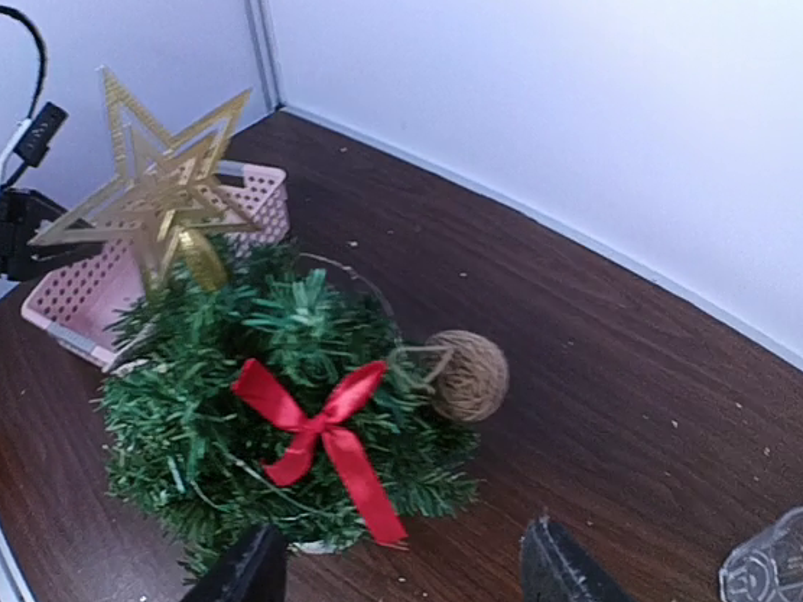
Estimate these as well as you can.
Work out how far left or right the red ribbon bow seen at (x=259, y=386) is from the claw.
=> Around 0.051 m to the left.
